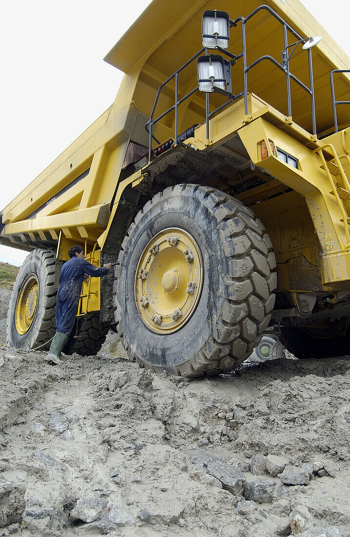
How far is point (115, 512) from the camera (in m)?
1.232
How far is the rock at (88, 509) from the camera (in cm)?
123.0
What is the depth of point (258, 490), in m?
1.405
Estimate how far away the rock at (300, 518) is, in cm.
120.9
